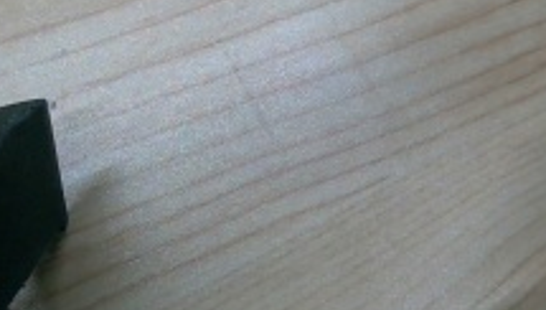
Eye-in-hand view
1. What depth would a depth sensor at the camera report for the surface at column 6, row 95 (cm)? Tell me briefly.
10.4cm.
2. what is distance of the surface at column 435, row 306 to the camera
In cm, please. Tell me briefly.
About 9.0cm.
3. what is distance of the surface at column 181, row 156 to the camera
In cm, please. Tell me briefly.
About 10.0cm from the camera.
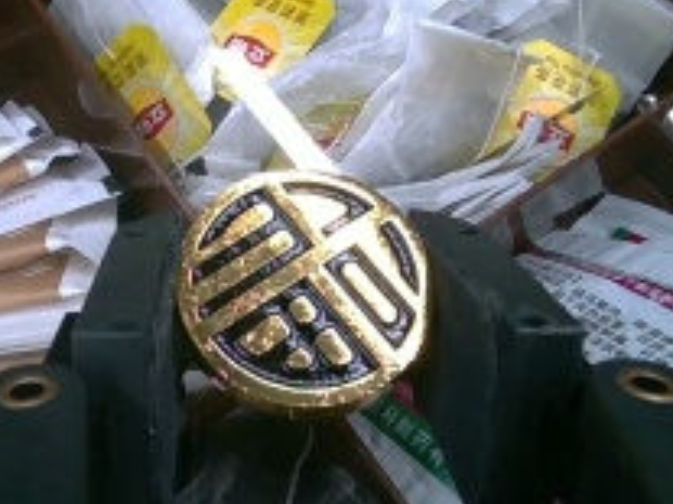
4. What depth would a depth sensor at the camera report for the surface at column 518, row 456 (cm)? Tell me briefly.
7.7cm.
5. what is distance of the surface at column 528, row 395 to the camera
In cm, please. Tell me briefly.
About 7.5cm.
6. what is distance of the surface at column 538, row 27 to the camera
In cm, please. Tell me briefly.
About 16.9cm from the camera.
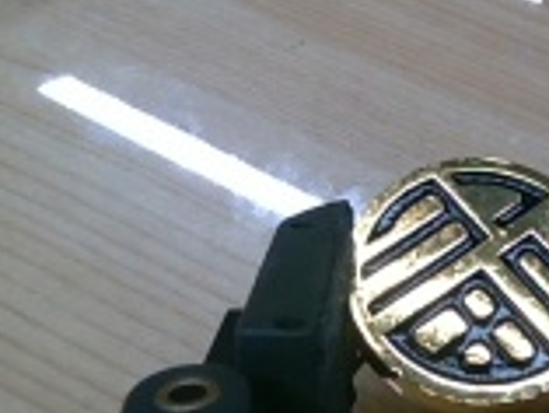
7. What depth would a depth sensor at the camera report for the surface at column 340, row 145 (cm)? Tell me briefly.
13.8cm.
8. what is distance of the surface at column 271, row 348 to the camera
In cm, please. Tell me briefly.
About 7.0cm.
9. what is distance of the surface at column 295, row 400 to the camera
In cm, please. Tell me briefly.
About 7.0cm from the camera.
